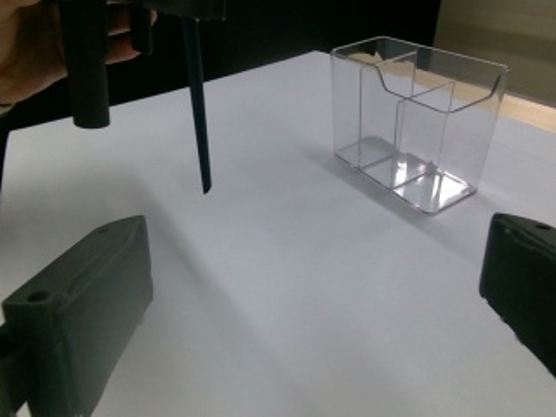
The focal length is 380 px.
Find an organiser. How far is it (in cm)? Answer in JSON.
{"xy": [435, 110], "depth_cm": 24.4}
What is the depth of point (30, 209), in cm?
35.2
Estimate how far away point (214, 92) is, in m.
0.549
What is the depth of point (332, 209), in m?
0.308
